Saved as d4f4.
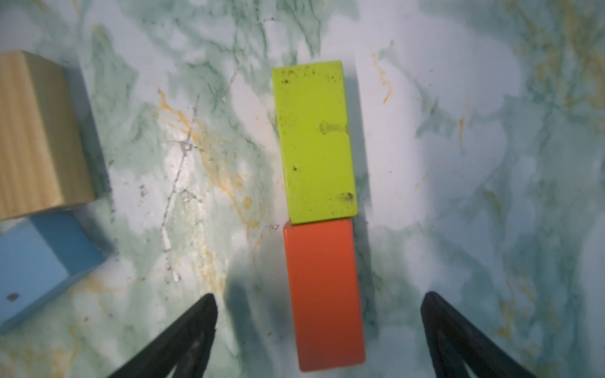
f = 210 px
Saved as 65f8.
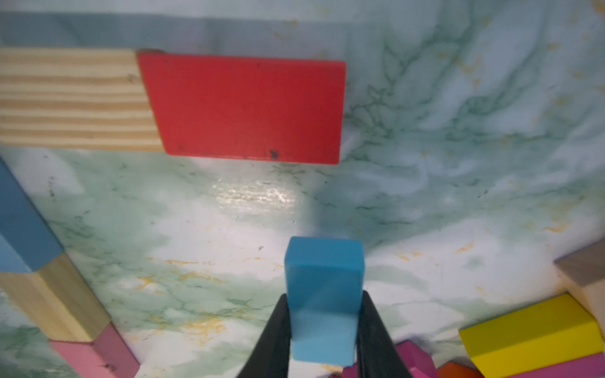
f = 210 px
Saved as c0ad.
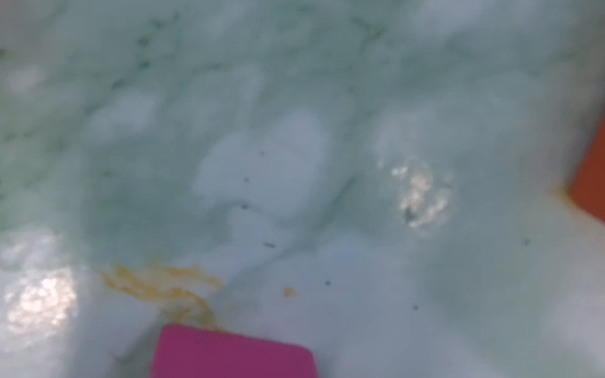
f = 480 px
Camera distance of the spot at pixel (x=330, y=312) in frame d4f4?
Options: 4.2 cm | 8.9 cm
8.9 cm
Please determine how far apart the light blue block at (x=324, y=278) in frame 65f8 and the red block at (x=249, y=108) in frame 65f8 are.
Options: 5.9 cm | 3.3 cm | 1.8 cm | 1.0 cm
5.9 cm
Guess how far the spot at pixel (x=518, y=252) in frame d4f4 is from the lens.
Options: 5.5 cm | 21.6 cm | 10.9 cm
10.9 cm
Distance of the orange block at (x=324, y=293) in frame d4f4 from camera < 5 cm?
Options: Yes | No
No
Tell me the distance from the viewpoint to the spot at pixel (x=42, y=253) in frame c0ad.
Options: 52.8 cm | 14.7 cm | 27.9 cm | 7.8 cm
7.8 cm
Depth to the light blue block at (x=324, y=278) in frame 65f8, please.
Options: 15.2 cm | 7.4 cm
7.4 cm
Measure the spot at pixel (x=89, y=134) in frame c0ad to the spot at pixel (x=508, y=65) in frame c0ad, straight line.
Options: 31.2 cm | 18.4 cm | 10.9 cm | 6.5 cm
6.5 cm
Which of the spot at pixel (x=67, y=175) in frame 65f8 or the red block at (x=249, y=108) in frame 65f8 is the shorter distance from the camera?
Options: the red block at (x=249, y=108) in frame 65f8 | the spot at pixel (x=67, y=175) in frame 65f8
the red block at (x=249, y=108) in frame 65f8
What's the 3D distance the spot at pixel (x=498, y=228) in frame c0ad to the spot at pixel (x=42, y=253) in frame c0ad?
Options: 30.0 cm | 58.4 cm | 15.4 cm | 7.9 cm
7.9 cm
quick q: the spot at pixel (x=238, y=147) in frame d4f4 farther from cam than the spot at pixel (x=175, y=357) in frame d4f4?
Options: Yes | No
Yes
